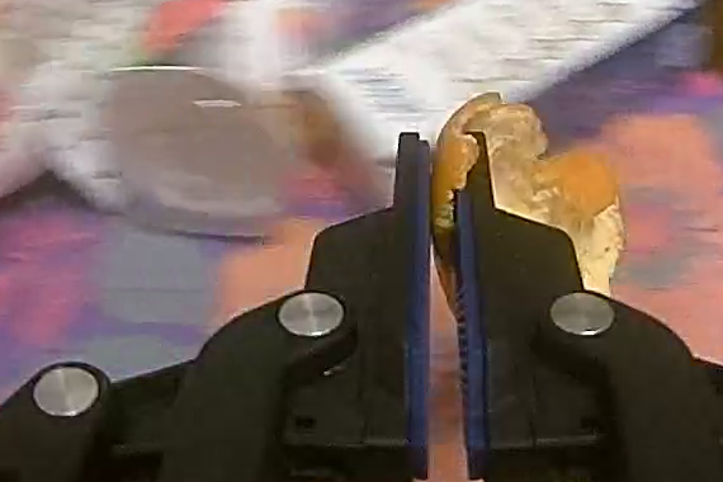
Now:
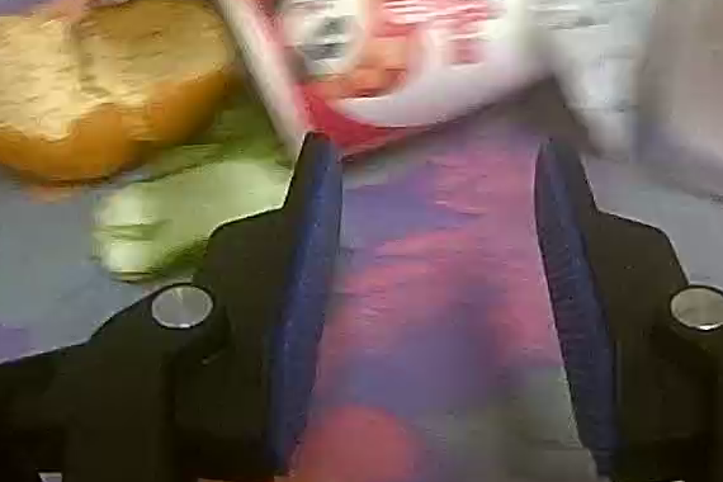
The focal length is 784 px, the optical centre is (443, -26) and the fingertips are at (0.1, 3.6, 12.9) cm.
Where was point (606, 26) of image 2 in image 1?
[76, 117]
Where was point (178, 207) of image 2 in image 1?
out of view
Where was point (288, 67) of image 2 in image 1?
out of view
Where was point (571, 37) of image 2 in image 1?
[47, 127]
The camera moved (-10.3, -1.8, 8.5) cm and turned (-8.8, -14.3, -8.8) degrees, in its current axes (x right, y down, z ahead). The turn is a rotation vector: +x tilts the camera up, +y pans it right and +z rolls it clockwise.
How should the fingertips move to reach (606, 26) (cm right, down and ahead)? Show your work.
Match in image 1: (76, 117)
Lens distortion: too large to triangulate
Depth by eye ≈ 18.5 cm
Right of the camera = (x - centre x) × depth / focal length = (606 - 443) × 18.5 / 784 = 3.8 cm
Down from the camera = (y - centre y) × depth / focal length = (26 - (-26)) × 18.5 / 784 = 1.2 cm
From the fingertips = (right, down, depth) - fingertips = (3.8, 1.2, 18.5) - (0.1, 3.6, 12.9) = (3.7, -2.4, 5.6) cm
Between the fingers? no
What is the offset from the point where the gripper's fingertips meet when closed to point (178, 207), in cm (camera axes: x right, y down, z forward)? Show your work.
Match in image 1: out of view, so can't triangulate
Depth by eye ≈ 18.4 cm
Right of the camera ≈ -6.7 cm
Down from the camera ≈ 5.9 cm
From the fingertips = (right, down, depth) - fingertips = (-6.7, 5.9, 18.4) - (0.1, 3.6, 12.9) = (-6.8, 2.3, 5.5) cm
Between the fingers? no
